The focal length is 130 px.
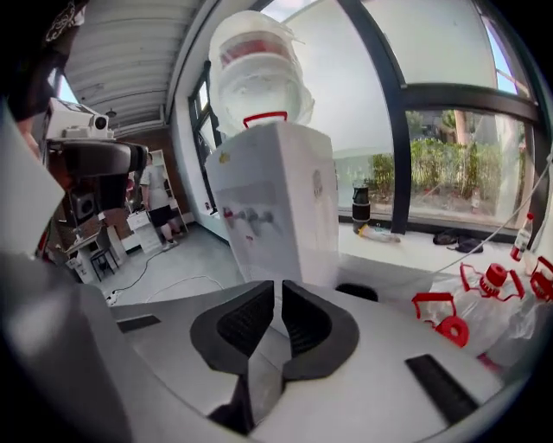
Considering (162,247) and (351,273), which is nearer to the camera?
(351,273)

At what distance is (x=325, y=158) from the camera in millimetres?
333

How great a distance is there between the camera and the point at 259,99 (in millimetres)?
246

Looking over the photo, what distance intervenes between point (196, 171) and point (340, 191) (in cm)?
236.6

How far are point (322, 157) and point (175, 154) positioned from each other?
3391 millimetres

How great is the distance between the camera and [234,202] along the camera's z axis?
32.7 centimetres

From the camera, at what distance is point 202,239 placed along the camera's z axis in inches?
79.80

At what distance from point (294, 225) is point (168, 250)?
8.216 feet

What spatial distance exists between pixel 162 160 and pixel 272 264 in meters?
3.402

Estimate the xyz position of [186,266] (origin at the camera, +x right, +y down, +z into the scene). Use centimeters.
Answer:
(-107.2, 56.6, 131.2)

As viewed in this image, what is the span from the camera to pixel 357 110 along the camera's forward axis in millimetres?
516

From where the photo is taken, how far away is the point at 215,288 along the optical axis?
961 millimetres

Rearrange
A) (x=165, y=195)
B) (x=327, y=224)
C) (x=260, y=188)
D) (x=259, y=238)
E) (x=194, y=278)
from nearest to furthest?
(x=260, y=188) < (x=259, y=238) < (x=327, y=224) < (x=194, y=278) < (x=165, y=195)

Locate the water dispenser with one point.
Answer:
(276, 199)

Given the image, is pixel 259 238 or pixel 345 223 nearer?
pixel 259 238

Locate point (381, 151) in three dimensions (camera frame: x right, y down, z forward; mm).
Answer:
(545, -350, 534)

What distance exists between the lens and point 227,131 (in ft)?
1.123

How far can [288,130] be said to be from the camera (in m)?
0.201
